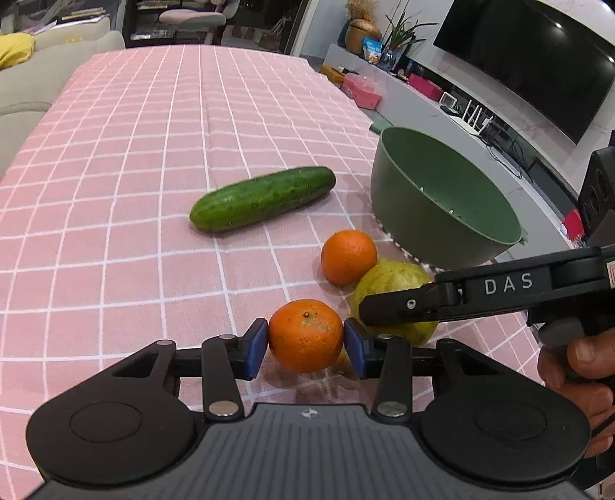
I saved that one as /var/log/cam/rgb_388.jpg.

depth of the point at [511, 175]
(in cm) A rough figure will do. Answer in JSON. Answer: {"estimate_cm": 117}
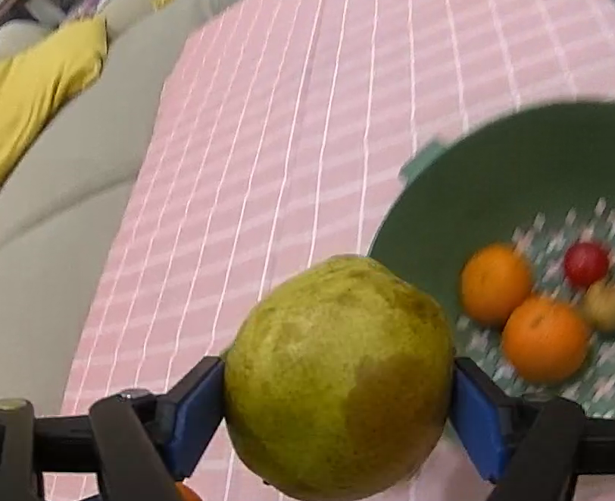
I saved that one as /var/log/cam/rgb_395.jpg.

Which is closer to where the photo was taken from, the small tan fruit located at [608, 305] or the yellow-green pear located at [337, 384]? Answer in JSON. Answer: {"estimate": "yellow-green pear"}
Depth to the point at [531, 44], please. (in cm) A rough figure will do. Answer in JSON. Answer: {"estimate_cm": 45}
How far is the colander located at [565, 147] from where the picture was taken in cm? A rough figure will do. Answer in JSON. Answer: {"estimate_cm": 30}
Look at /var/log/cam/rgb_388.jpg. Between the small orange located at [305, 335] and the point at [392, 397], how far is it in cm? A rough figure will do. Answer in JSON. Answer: {"estimate_cm": 7}
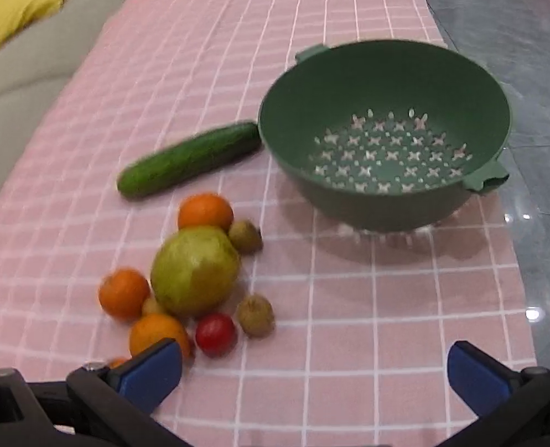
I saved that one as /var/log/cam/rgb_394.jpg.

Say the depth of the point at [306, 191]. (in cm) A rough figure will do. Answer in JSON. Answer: {"estimate_cm": 29}
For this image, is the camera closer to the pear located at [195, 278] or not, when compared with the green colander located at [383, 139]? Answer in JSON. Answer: {"estimate": true}
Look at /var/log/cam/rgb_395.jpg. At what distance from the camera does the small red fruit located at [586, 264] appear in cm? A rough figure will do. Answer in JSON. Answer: {"estimate_cm": 29}
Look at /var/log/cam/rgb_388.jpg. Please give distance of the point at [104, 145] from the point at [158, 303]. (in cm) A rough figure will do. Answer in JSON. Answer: {"estimate_cm": 23}
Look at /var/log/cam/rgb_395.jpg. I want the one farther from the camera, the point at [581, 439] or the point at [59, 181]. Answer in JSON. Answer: {"estimate": "point at [59, 181]"}
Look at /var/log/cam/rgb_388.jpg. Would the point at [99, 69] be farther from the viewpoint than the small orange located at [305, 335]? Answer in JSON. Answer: {"estimate": true}
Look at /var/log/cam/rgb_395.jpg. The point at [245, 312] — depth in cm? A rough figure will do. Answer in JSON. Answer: {"estimate_cm": 47}
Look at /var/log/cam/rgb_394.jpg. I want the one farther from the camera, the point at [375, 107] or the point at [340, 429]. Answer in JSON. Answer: {"estimate": "point at [375, 107]"}
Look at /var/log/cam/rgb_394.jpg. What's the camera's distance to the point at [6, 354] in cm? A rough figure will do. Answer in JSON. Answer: {"estimate_cm": 34}
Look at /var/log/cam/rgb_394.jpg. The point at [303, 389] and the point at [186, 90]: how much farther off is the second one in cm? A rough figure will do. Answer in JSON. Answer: {"estimate_cm": 26}
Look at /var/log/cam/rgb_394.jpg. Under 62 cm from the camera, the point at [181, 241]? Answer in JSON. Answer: {"estimate": true}
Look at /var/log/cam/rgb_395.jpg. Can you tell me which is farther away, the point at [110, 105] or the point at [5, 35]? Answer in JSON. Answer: {"estimate": "point at [5, 35]"}
